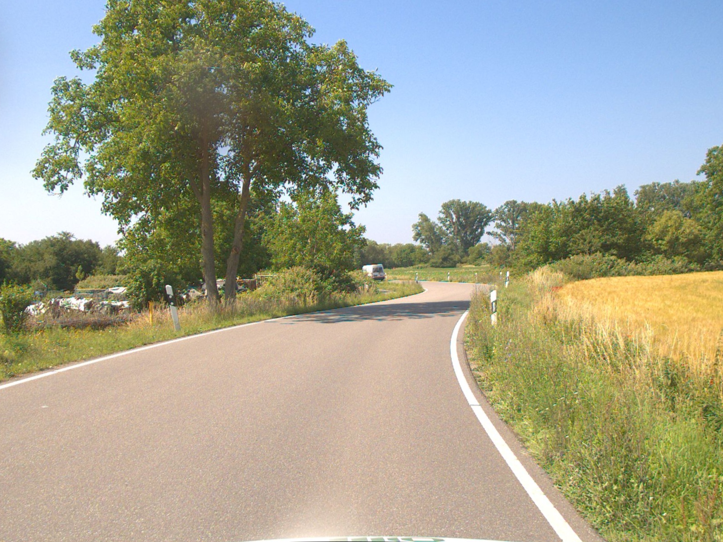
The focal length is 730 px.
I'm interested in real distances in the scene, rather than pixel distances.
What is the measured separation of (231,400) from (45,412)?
6.39 feet

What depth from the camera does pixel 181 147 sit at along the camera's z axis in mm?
25454

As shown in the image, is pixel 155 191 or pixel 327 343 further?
pixel 155 191

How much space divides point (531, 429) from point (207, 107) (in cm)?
1948

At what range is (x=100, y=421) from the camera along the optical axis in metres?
7.02

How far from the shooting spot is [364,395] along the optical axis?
889 cm

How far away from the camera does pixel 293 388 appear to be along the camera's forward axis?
9230 mm

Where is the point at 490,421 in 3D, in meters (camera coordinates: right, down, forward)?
(1.33, 1.48, 7.55)

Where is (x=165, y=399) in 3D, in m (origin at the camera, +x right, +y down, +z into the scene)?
(-2.26, 1.40, 8.38)

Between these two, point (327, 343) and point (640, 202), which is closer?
point (327, 343)

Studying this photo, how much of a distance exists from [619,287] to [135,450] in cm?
3485

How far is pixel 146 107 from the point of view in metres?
22.1

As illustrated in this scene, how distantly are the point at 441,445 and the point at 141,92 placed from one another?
16.4 metres

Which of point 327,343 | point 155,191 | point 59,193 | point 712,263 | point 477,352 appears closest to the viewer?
point 477,352

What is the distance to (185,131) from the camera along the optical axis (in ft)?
89.2

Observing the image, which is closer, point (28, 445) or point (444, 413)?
point (28, 445)

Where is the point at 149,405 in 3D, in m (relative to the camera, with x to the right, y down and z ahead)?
(-2.30, 1.39, 7.88)

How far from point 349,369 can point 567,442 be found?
17.7ft

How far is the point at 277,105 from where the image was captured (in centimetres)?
2346

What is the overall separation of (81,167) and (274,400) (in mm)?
20832

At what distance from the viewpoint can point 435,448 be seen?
6.41 m

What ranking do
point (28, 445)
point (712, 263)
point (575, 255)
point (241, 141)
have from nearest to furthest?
point (28, 445), point (241, 141), point (575, 255), point (712, 263)

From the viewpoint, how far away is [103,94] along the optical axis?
2438cm
